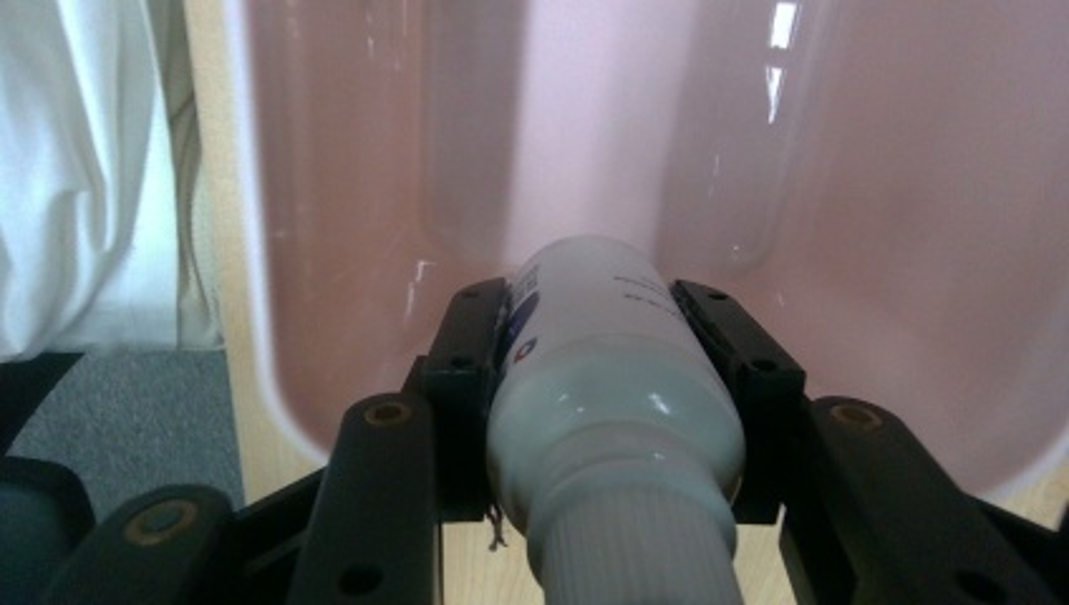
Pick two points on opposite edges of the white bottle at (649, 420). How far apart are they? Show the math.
Physical size ≈ 3.1 cm
Opposite edges: (490, 420), (737, 420)
Size in pixels = 737 - 490 = 247 px
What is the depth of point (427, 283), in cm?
21.5
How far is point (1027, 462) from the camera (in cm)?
11.5
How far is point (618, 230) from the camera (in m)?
0.22
